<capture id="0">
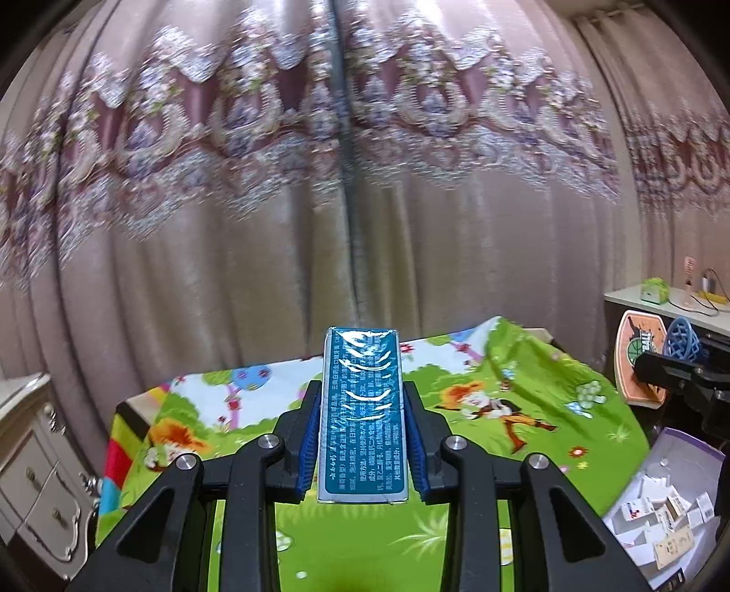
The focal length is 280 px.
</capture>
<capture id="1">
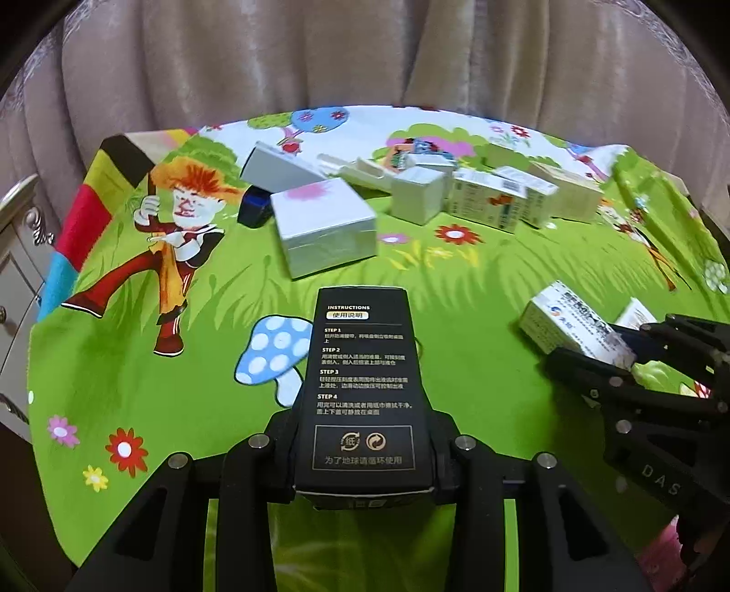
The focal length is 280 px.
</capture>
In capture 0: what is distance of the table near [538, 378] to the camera It's roughly 49 centimeters from the lens.
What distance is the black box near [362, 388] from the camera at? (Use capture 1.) Estimated at 9 centimeters.
